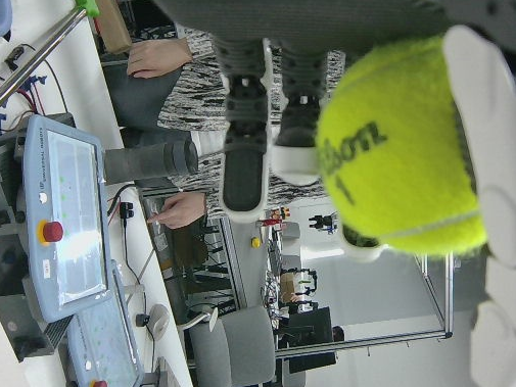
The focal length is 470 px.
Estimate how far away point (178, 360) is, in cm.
140.4
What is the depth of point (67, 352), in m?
0.809
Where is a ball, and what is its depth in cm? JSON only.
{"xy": [394, 176], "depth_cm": 10.7}
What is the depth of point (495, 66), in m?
0.071
